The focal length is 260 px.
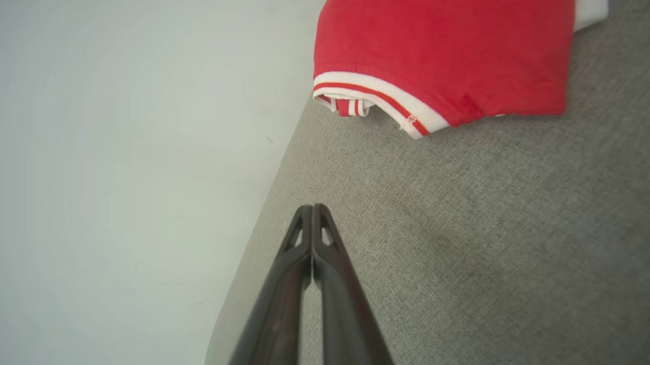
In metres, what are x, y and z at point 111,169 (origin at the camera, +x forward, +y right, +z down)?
(0.500, -0.414, -0.025)

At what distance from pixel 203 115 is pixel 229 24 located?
16.2 cm

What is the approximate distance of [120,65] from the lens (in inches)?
17.27

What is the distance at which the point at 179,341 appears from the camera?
735mm

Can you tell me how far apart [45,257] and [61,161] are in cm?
23.5

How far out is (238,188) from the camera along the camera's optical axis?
1.915 ft

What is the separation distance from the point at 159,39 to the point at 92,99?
0.514 feet

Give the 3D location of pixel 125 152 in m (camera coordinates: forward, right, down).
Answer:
(0.495, -0.380, -0.058)

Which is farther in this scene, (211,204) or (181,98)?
(211,204)

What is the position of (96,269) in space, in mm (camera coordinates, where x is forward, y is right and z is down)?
(573, -531, 202)

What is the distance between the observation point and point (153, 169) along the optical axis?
20.51 inches

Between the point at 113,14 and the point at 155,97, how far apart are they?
0.13 m

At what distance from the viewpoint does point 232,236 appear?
632 mm

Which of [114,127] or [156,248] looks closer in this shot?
[114,127]

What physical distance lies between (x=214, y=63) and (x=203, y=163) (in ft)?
0.62

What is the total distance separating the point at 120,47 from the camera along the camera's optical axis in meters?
0.43

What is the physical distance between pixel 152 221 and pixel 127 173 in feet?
0.38

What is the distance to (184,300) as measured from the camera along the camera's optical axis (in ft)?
2.22

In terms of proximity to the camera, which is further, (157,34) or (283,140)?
(283,140)

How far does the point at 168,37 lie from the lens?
0.44 metres

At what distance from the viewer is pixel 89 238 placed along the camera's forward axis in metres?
0.54
